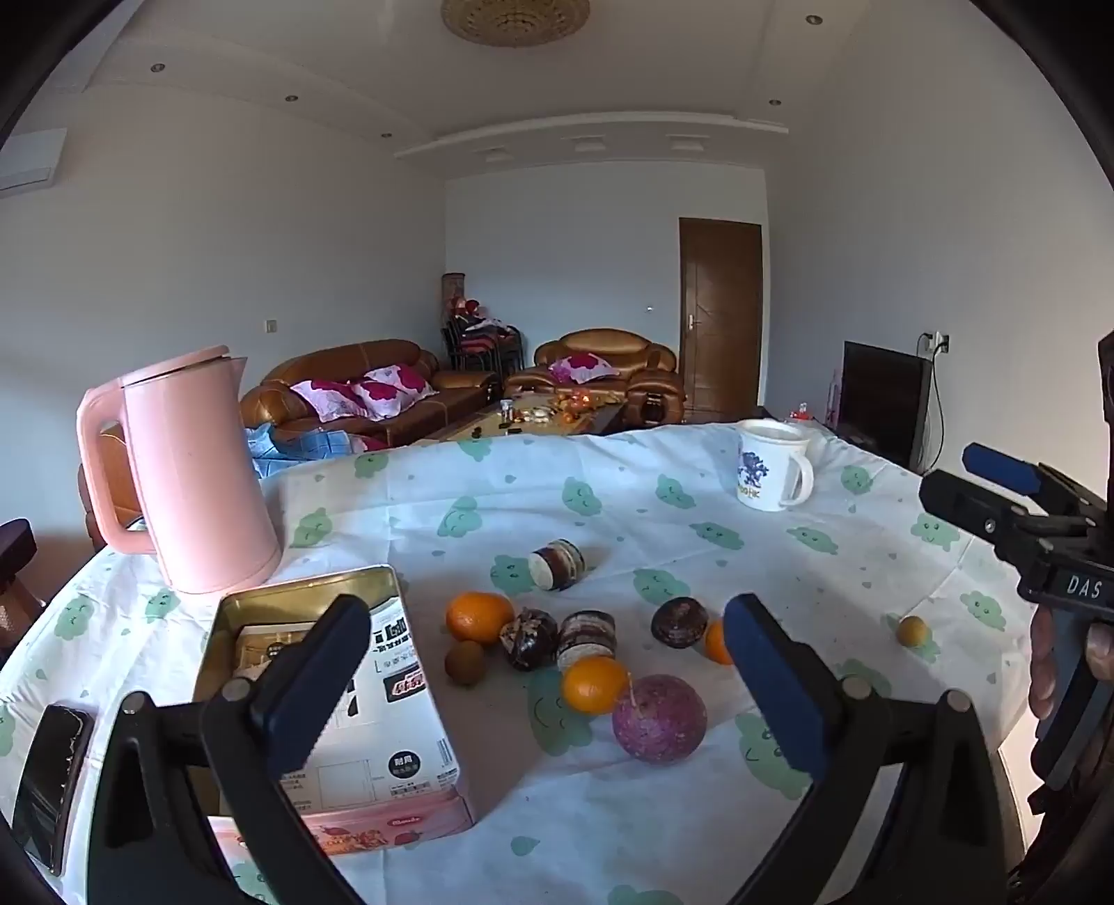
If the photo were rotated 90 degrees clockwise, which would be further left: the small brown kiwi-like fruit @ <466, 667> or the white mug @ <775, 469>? the small brown kiwi-like fruit
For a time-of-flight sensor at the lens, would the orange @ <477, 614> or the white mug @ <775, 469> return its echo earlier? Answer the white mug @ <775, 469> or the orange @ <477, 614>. the orange
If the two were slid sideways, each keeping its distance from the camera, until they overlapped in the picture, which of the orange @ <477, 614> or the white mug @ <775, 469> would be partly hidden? the white mug
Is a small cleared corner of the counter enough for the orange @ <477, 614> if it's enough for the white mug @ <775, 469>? yes
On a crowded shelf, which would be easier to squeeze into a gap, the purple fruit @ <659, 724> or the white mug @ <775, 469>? the purple fruit
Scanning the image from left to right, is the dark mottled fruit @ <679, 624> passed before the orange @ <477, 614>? no
